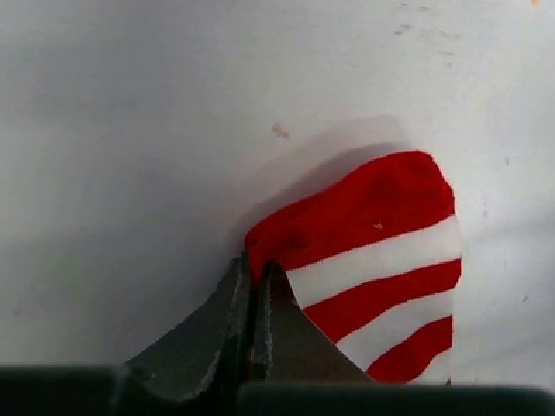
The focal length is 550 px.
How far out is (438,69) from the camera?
17.0 cm

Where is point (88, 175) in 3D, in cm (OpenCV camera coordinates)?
(-4.3, -0.7, 12.4)

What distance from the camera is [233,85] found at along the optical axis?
13.6cm

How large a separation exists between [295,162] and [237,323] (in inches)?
2.49

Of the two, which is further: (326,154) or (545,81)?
(545,81)

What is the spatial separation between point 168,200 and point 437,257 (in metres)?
0.100

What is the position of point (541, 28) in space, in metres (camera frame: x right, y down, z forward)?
(0.092, -0.062, 0.189)

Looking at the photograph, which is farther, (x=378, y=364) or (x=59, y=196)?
(x=378, y=364)

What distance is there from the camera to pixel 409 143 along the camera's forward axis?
172 millimetres

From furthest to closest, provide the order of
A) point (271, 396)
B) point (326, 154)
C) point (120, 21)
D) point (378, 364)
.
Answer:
point (378, 364)
point (326, 154)
point (120, 21)
point (271, 396)

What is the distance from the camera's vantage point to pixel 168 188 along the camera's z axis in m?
0.135

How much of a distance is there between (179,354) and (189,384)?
0.014 m

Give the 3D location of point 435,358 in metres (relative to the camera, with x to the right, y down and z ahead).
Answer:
(0.060, 0.057, 0.208)

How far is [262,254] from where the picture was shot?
15.0 cm

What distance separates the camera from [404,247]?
181 mm

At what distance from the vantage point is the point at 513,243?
216mm

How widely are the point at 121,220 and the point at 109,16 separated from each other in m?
0.046

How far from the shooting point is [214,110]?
136mm

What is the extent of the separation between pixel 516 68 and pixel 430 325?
0.095 m

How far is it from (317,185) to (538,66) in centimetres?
9.9

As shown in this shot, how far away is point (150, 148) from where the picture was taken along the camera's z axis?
0.426ft

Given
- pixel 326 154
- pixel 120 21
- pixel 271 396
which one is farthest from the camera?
pixel 326 154
